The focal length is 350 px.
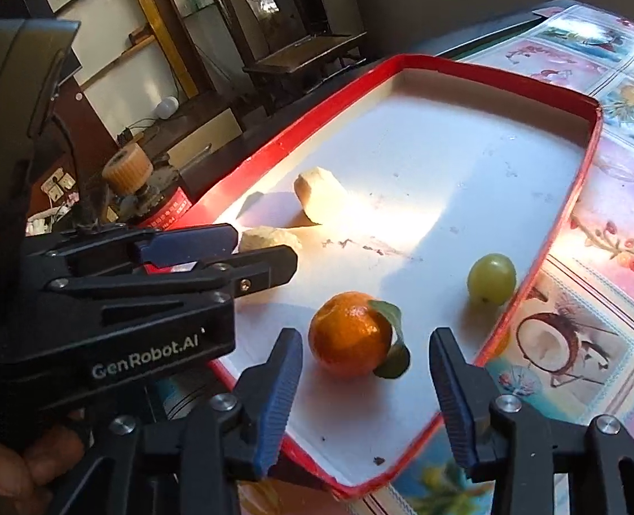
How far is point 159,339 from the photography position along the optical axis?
0.08 metres

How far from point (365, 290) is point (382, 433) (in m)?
0.07

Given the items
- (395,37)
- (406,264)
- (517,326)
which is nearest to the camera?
(517,326)

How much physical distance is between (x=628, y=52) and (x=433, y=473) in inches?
19.61

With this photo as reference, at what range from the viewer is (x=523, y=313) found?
0.14m

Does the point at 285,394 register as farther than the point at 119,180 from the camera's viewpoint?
No

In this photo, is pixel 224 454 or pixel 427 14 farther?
pixel 427 14

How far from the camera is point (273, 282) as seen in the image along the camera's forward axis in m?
0.14

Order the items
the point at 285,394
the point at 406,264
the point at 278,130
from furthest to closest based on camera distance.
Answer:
1. the point at 278,130
2. the point at 406,264
3. the point at 285,394

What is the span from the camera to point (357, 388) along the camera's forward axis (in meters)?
0.15

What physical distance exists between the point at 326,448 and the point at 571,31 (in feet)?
1.77

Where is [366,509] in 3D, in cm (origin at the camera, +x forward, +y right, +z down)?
(11.5, 1.6, 10.4)

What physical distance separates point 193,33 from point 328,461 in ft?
6.39

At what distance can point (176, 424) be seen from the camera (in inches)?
2.98

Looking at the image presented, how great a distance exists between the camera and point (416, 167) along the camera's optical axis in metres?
0.22

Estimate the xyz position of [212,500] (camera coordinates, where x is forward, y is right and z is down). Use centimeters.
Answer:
(5.0, -2.1, 4.4)

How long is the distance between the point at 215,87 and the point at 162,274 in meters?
1.93

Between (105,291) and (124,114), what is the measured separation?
2013 mm

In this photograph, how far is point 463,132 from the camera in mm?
228

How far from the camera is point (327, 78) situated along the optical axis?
1.26 m

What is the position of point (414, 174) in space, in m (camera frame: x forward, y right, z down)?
(0.216, 0.063, -0.055)

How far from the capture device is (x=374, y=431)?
13.3 cm

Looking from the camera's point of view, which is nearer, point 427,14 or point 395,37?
point 427,14
